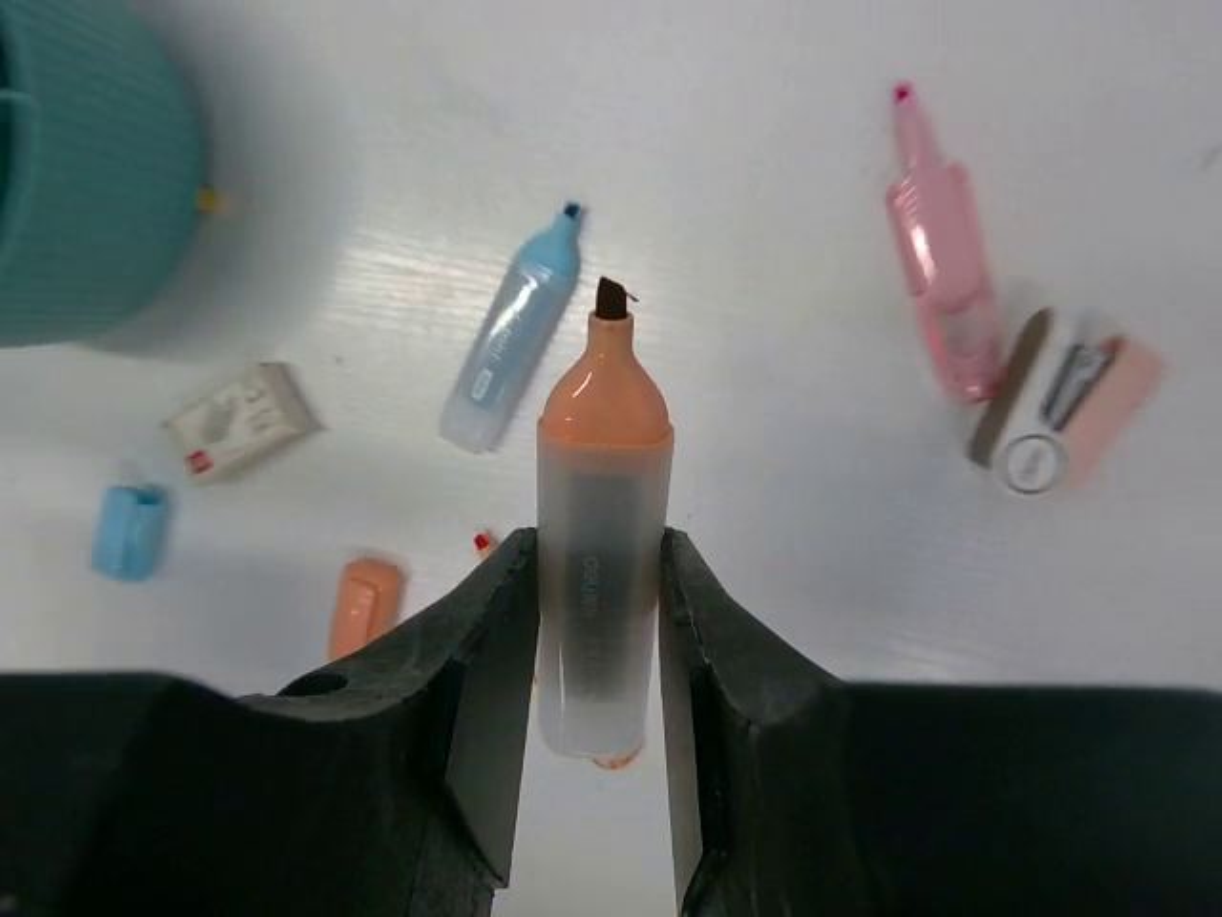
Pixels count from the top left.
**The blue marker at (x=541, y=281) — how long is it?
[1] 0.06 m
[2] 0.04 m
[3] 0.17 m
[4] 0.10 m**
[4] 0.10 m

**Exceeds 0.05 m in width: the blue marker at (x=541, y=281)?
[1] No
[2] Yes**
[1] No

